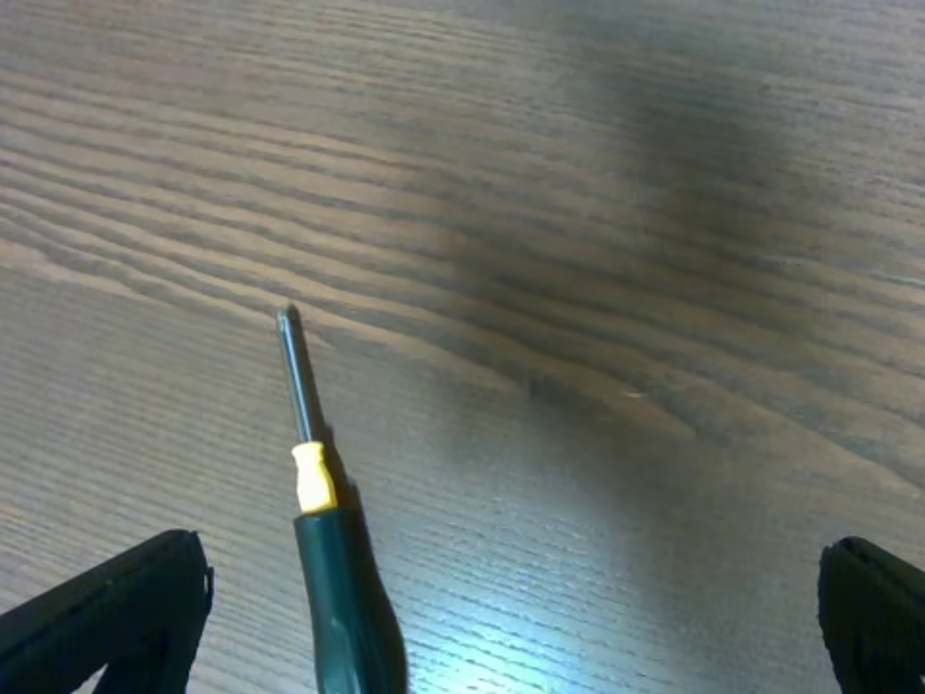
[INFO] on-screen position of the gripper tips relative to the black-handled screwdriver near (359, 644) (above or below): Above.
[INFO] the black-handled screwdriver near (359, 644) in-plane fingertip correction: 48 millimetres left and 98 millimetres down.
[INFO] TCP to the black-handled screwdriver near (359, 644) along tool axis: 64 millimetres.
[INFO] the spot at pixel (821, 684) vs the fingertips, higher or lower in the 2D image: Lower.
